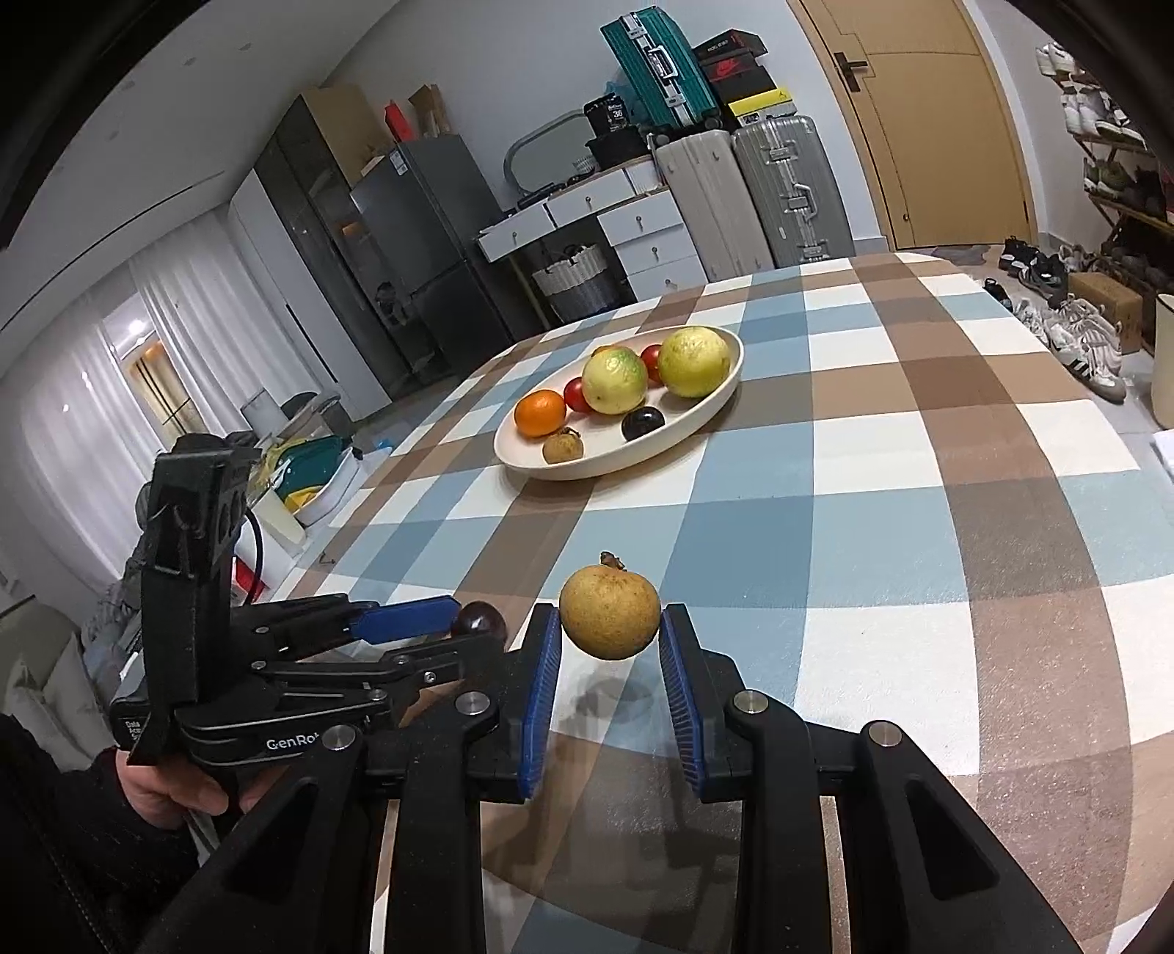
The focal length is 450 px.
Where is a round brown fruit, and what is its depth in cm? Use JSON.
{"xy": [610, 613], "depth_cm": 11.6}
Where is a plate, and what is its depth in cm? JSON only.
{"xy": [588, 467], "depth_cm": 25.9}
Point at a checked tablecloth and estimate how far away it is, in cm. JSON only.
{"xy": [881, 456], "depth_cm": 19.6}
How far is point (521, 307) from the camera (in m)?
2.241
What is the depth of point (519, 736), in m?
0.074
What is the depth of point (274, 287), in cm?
248.5
